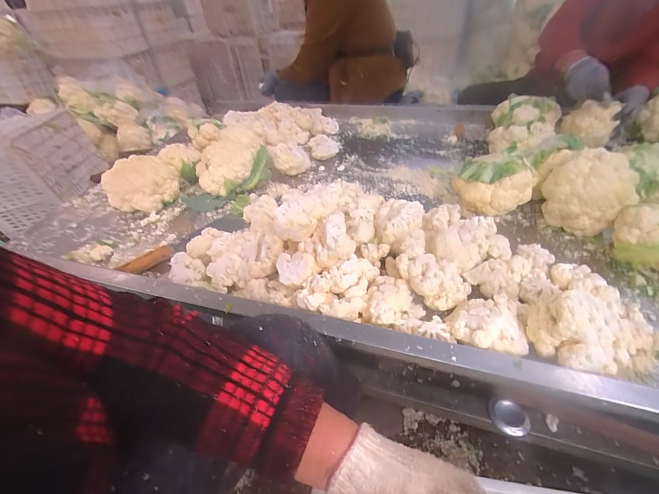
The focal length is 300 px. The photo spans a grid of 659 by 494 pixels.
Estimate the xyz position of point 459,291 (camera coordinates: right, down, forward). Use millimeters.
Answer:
(221, 75, 510)

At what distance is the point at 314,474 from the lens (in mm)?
260

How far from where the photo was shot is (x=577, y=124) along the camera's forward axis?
0.852m

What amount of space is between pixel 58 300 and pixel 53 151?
3.913 ft

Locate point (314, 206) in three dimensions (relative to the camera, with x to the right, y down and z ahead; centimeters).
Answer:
(-2.8, -7.4, 53.7)

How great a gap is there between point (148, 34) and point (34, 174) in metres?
1.758

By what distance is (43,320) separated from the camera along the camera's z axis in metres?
0.196

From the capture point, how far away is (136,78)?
5.291 feet

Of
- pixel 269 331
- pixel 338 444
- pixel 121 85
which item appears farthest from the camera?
pixel 121 85

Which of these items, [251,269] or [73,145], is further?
[73,145]

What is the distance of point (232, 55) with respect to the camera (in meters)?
2.425

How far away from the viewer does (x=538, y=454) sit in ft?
2.196

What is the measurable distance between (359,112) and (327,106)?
15.2 centimetres

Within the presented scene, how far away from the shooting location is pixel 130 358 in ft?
0.841

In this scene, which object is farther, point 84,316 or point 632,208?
point 632,208

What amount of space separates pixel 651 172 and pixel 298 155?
0.851 meters

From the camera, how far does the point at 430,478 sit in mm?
227

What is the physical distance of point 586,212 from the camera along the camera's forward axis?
58.7 centimetres

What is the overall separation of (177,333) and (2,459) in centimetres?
14.3

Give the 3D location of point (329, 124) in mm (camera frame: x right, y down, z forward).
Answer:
(-2, -474, 1153)

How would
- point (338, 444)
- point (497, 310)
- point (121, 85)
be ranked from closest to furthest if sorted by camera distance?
point (338, 444) < point (497, 310) < point (121, 85)

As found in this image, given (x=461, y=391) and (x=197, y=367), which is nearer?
(x=197, y=367)

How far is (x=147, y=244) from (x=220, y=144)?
31.5 centimetres
